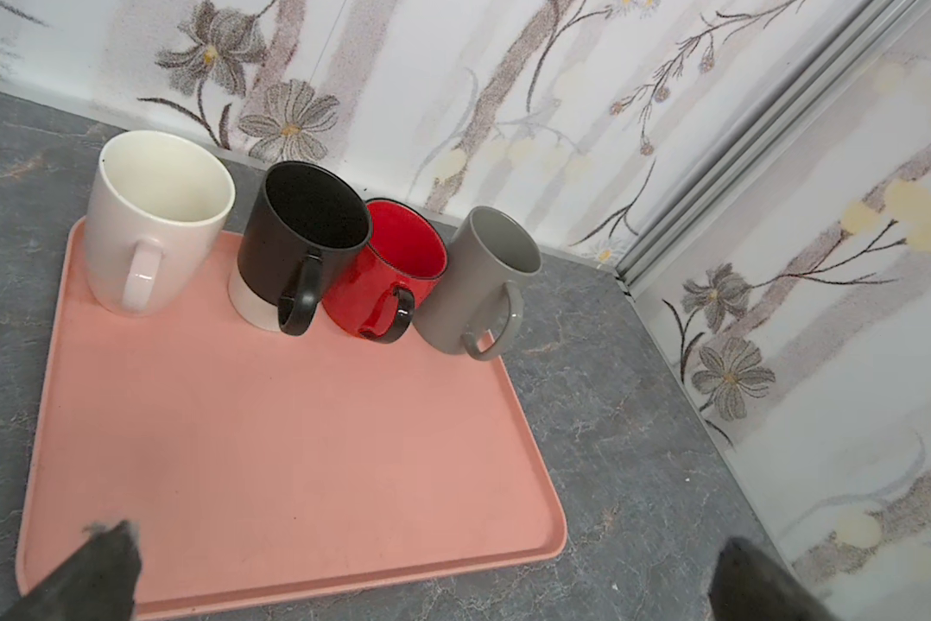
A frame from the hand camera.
- The cream mug at pixel (164, 191): which way does the pink tray at pixel (313, 465) have to move to get there, right or left?
- Left
- Is the black mug at pixel (285, 234) narrower than 4.9 centimeters or not? Return a boolean.
- False
- For grasp planning: is the width of the grey mug at pixel (475, 303) more than 4.9 centimeters? Return a boolean.
- True
- So in this shot, is the cream mug at pixel (164, 191) right or left of the red mug at pixel (389, 281)?
- Left
- Getting the grey mug at pixel (475, 303) to the cream mug at pixel (164, 191) means moving it which way on screen, right or left?
- Left
